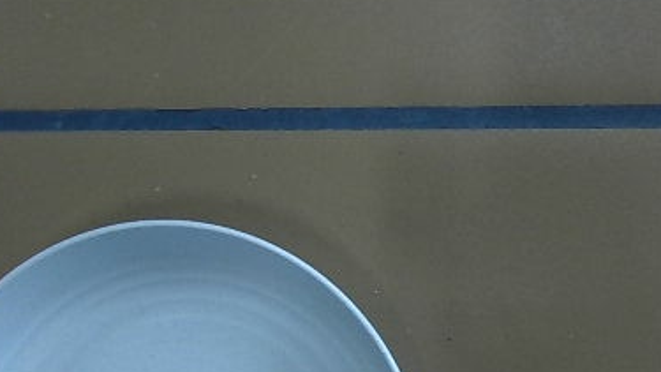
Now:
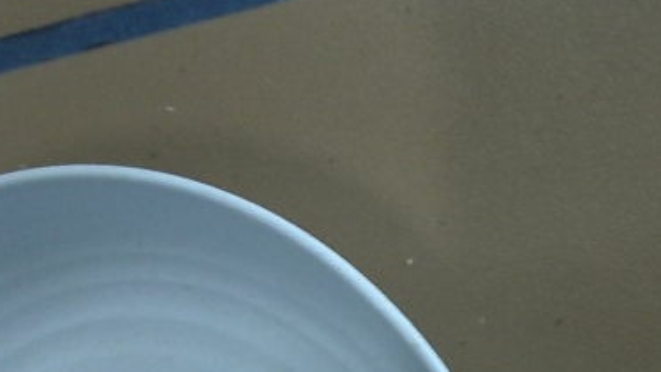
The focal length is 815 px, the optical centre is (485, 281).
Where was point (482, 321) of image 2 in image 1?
[408, 331]
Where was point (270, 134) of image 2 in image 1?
[310, 204]
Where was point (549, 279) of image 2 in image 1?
[448, 315]
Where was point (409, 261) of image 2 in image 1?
[375, 291]
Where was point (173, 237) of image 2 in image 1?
[251, 256]
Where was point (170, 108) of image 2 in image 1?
[254, 176]
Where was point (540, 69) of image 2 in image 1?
[464, 202]
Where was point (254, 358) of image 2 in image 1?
[282, 328]
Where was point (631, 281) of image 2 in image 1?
[490, 325]
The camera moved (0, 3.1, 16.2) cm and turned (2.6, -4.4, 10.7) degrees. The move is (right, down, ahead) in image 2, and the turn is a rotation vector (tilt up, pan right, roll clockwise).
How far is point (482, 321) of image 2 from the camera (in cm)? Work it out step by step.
Match in image 1: (408, 331)
Lens distortion: small
Without the rotation = (408, 331) rotated by (-2.6, 4.4, -10.7) degrees = (484, 375)
Parallax in y = 375 - 321 = 54 px
Pixels from centre = 375 - 281 = 94 px
Depth = (focal length × move down - pixels from centre × move ahead) / parallax = (815 × 3.1 - 94 × 16.2) / 54 = (2526.5 - 1522.8) / 54 = 1003.7 / 54 = 18.6 cm
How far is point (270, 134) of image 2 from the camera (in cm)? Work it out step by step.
Match in image 1: (310, 204)
Lens distortion: small
Without the rotation = (310, 204) rotated by (-2.6, 4.4, -10.7) degrees = (367, 269)
Parallax in y = 269 - 134 = 135 px
Pixels from centre = 269 - 281 = -12 px
Depth = (focal length × move down - pixels from centre × move ahead) / parallax = (815 × 3.1 - (-12) × 16.2) / 135 = (2526.5 - (-194.4)) / 135 = 2720.9 / 135 = 20.2 cm
